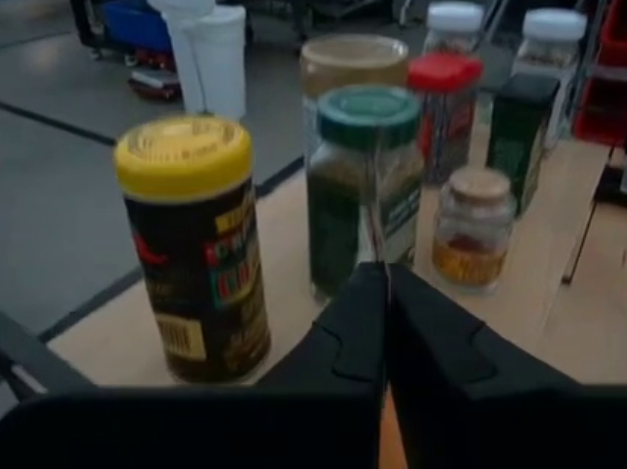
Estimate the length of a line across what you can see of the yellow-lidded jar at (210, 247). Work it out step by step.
True span ~ 4.5 cm
Edges: (136, 255), (258, 243)
Span in pixels = sqrt((258 - 136)**2 + (255 - 243)**2) = 123 px
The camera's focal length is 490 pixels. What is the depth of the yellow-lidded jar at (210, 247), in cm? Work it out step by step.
Distance = focal length * true span / span in pixels = 490 * 4.5 / 123 = 17.9 cm
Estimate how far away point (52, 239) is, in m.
1.814
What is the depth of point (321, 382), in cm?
5.9
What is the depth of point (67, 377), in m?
0.173
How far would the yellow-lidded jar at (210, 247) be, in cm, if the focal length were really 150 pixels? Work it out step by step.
Distance = focal length * true span / span in pixels = 150 * 4.5 / 123 = 5.5 cm
